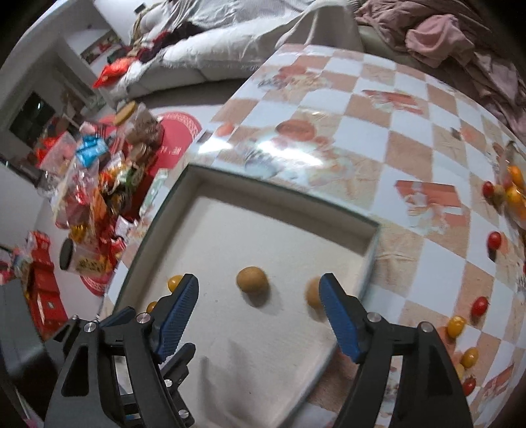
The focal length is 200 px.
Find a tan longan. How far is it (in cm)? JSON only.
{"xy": [251, 280], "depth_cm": 15.9}
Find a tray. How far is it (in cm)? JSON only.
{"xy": [262, 354], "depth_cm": 15.5}
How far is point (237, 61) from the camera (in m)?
0.840
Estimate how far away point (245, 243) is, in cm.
19.8
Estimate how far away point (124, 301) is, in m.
0.187
